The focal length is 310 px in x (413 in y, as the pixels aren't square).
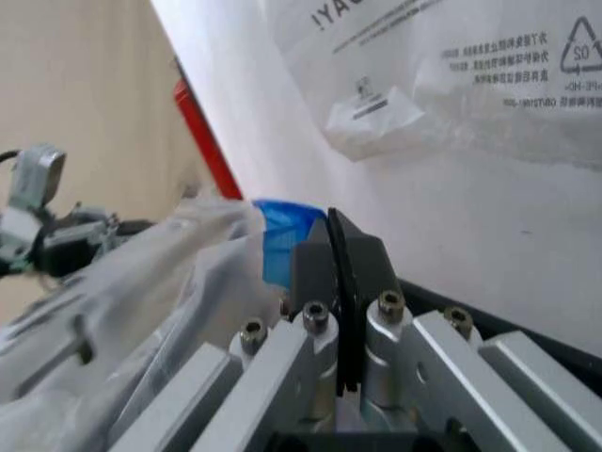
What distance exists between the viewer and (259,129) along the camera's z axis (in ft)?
1.94

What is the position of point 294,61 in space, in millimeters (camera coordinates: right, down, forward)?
(-4, -131, 322)

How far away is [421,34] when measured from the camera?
0.742 ft

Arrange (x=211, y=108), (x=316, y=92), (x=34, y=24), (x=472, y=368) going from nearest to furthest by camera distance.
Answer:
1. (x=472, y=368)
2. (x=316, y=92)
3. (x=211, y=108)
4. (x=34, y=24)

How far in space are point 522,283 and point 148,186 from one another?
2237 millimetres

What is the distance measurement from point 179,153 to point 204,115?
1400 mm

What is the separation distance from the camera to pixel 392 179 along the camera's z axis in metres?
0.34

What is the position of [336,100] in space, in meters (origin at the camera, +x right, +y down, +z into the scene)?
(0.040, -0.099, 0.318)

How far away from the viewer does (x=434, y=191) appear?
0.982ft

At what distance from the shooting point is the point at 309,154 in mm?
473

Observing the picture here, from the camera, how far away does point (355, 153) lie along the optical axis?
0.34 m

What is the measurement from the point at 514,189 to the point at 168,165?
7.271ft

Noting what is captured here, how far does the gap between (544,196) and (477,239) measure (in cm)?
7.1

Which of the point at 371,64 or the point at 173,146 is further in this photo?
the point at 173,146

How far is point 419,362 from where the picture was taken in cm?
7.6

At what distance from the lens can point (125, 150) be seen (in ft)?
6.57

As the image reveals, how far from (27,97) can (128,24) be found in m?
0.64

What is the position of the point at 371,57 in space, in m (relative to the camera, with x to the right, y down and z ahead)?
(0.065, -0.114, 0.273)

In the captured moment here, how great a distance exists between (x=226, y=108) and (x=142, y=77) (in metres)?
1.61

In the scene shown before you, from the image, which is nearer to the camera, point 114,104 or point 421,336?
point 421,336

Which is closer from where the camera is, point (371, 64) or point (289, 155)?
point (371, 64)

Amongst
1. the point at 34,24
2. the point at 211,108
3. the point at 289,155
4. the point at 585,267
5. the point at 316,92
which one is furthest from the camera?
the point at 34,24

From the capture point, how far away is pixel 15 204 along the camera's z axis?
29.8cm
